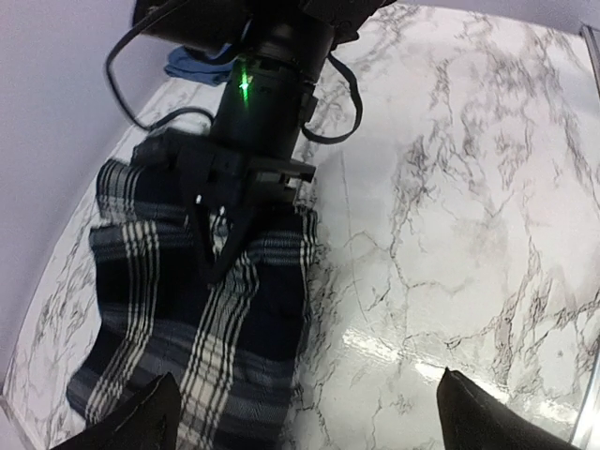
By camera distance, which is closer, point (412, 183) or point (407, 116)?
point (412, 183)

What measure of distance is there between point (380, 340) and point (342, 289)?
5.4 centimetres

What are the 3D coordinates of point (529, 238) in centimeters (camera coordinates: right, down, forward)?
(19.2, 0.6, 22.6)

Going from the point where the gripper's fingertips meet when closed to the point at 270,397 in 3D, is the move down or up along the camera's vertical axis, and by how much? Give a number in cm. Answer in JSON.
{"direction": "down", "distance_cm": 6.0}

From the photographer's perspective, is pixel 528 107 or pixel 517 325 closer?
pixel 517 325

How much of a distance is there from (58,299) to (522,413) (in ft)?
1.890

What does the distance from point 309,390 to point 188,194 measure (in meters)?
0.175

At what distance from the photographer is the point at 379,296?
0.248 m

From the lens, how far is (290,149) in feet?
0.611

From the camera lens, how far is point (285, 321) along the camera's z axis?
0.196m

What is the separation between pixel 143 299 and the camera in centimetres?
21.2

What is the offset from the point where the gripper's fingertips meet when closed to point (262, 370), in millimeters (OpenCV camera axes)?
(-30, 40, 103)

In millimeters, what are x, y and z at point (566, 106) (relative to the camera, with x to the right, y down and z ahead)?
(302, -145, 260)

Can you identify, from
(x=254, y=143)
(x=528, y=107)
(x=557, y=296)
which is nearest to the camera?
(x=254, y=143)

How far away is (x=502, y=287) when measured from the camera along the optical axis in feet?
0.718

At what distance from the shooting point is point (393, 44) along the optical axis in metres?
0.377

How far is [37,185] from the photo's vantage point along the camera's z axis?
0.390 m

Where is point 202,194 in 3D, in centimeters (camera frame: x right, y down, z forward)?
(-6.1, -2.2, 18.0)

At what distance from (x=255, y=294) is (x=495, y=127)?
0.285 meters

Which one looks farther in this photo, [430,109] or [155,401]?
[430,109]

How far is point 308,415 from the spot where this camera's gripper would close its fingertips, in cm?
16.1

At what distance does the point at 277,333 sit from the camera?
7.71 inches

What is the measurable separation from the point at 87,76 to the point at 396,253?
553mm

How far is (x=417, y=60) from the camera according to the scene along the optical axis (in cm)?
35.0

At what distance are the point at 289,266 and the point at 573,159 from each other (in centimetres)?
30.0

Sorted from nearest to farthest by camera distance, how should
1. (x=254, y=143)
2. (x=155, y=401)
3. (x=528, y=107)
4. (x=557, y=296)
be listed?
1. (x=155, y=401)
2. (x=254, y=143)
3. (x=557, y=296)
4. (x=528, y=107)

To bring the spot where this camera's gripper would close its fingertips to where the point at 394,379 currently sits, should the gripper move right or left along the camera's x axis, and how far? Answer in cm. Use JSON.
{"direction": "right", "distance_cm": 6.7}
